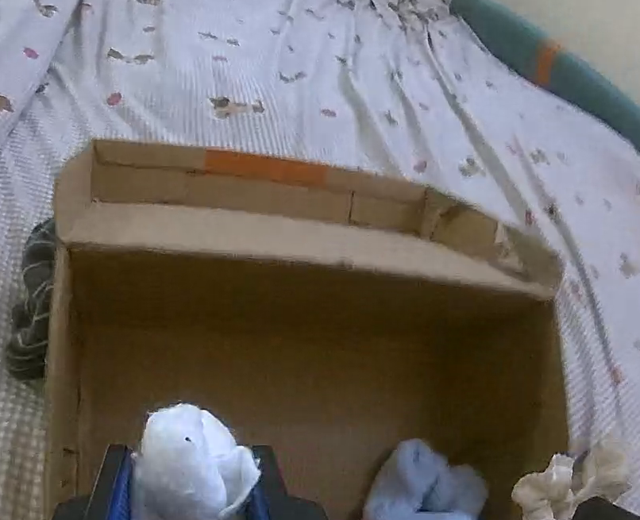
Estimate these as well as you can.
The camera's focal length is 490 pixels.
Is the spot at pixel (x=76, y=213) nearer to the point the photo was taken from than the cardboard box at (x=313, y=252)? Answer: yes
depth of the spot at pixel (x=31, y=452)
Reply in plain English. Answer: It's 0.240 m away.
Is the bed at (x=114, y=29) nearer than 1 m to the camera or not? Answer: yes
How far is the spot at pixel (x=603, y=412) from me, looking through this camera? Reply in plain English. Answer: 0.426 m, roughly.
How far does the spot at pixel (x=399, y=42) lie from the point of view of this shot? Reply in plain English. Answer: Roughly 1.201 m from the viewpoint.
Give me the depth of the spot at pixel (x=133, y=133). Reply in plain English. Answer: It's about 0.529 m away.
What depth does the camera see the spot at pixel (x=100, y=256) at? Reply in plain English. Answer: 0.189 m.
Could you tell me how far apart the bed at (x=114, y=29) and the cardboard box at (x=313, y=252) really are? Reply in plain English. Answer: Best guess: 0.705 m.
